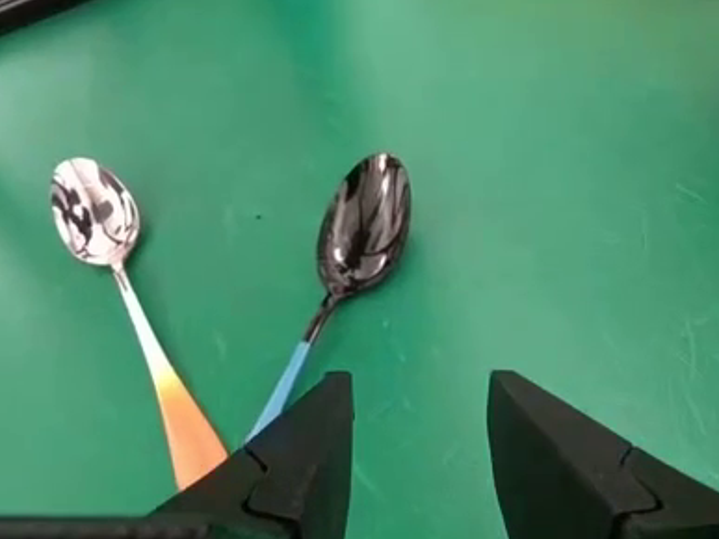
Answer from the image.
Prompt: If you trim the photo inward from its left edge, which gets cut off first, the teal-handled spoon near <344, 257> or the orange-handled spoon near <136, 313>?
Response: the orange-handled spoon

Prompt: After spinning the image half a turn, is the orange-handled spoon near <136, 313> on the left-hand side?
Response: no

